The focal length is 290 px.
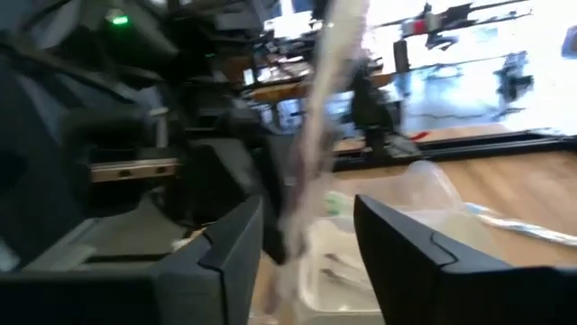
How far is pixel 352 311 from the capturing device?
0.26m

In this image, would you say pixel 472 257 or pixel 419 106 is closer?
pixel 472 257

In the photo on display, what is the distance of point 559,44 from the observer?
3455 millimetres

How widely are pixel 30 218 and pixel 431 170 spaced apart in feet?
8.13

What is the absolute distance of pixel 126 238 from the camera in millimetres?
2138

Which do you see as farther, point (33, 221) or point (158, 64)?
point (33, 221)

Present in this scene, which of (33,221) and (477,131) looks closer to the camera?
(477,131)

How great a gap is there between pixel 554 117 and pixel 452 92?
1126 millimetres

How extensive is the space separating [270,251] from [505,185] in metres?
0.53

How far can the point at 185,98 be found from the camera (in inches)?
8.53

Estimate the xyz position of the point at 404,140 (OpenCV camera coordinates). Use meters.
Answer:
(0.263, -0.044, 0.660)

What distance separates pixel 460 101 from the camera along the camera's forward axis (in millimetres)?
3198

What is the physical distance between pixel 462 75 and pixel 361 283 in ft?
14.03

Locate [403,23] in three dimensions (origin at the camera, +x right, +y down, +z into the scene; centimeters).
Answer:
(152.3, -177.9, 383.8)

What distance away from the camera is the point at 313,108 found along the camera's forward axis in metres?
0.13

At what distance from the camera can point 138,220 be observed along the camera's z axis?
7.668 feet

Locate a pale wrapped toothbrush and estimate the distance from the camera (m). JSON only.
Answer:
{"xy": [317, 118], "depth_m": 0.127}

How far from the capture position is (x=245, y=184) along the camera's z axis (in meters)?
0.16

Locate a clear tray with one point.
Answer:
(335,287)
